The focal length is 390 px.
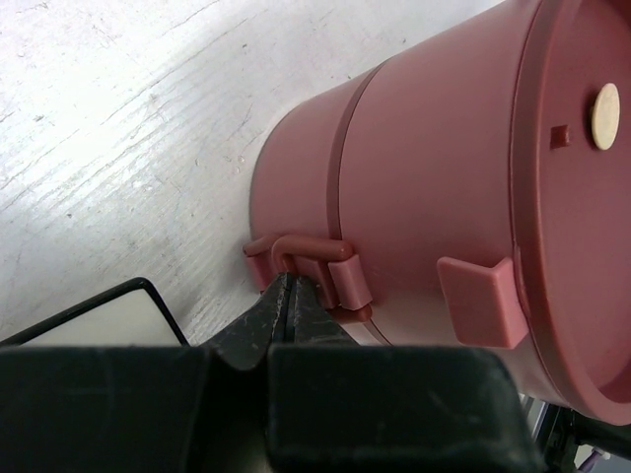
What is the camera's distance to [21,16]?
14.2 centimetres

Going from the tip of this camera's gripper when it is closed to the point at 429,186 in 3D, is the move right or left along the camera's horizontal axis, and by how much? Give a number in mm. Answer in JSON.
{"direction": "right", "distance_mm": 38}

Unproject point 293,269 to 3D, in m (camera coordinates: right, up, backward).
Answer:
(-0.006, -0.011, -0.149)

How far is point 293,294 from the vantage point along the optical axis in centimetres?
12.0

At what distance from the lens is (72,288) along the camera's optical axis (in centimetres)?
15.1

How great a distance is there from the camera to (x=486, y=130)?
0.093 metres

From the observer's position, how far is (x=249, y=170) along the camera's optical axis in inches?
7.71

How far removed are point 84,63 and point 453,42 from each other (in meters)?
0.139

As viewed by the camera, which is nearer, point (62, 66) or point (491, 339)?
point (491, 339)

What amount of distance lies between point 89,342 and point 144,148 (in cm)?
8.2

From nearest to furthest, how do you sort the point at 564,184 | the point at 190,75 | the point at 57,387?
the point at 57,387 → the point at 564,184 → the point at 190,75

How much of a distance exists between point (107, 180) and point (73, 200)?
0.60 inches

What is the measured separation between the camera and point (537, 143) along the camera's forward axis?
83 mm

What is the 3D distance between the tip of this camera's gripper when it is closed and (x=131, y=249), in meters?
0.072

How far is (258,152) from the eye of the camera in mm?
198

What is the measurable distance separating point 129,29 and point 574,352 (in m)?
0.197

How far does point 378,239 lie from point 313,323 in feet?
0.130

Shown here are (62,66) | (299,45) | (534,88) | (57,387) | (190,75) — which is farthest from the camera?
(299,45)

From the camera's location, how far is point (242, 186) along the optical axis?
0.634ft

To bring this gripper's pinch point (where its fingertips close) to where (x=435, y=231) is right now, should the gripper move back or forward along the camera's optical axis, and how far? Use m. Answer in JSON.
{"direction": "back", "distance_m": 0.045}

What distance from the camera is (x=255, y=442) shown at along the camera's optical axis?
0.066 meters

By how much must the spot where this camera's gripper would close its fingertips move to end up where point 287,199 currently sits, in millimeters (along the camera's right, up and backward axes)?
(-3, 34, -15)

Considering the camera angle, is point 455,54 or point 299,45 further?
point 299,45

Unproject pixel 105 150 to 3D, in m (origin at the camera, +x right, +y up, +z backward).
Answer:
(-0.083, 0.037, -0.158)

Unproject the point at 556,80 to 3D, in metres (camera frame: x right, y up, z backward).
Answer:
(0.058, 0.037, -0.089)

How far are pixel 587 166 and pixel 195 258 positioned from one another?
0.505 ft
